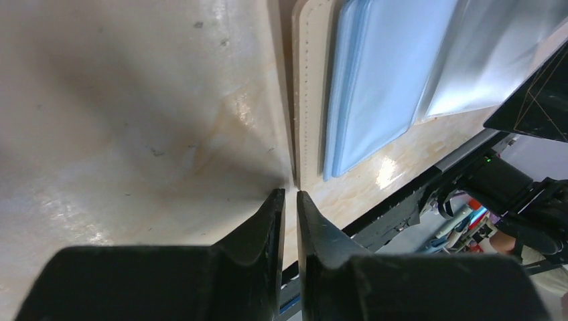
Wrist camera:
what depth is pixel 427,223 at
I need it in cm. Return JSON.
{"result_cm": 53.9}
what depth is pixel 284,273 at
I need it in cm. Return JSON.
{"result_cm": 25.9}
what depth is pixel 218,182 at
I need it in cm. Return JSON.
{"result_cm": 11.7}
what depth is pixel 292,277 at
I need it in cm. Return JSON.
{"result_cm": 27.1}
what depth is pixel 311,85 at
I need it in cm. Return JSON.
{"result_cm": 10.2}
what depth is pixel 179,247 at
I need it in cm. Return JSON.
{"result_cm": 3.5}
